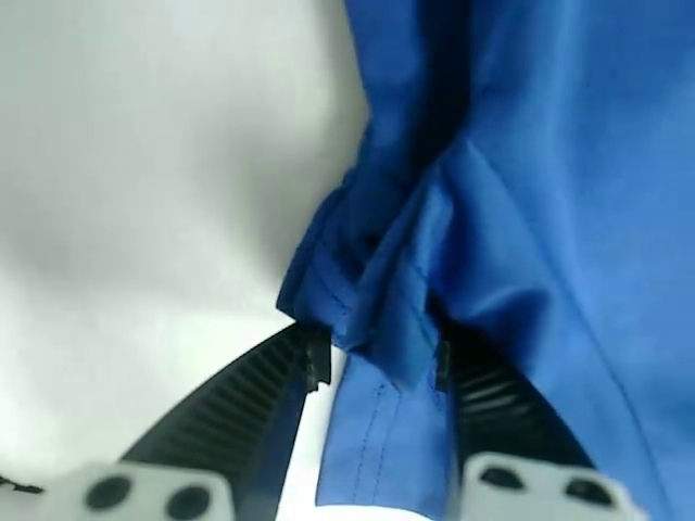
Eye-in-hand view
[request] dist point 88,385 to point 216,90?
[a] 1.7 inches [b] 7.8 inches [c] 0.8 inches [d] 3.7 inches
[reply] d
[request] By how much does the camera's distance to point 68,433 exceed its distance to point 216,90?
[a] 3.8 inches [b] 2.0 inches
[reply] b
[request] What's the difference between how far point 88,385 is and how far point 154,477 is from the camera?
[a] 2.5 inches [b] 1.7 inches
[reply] a
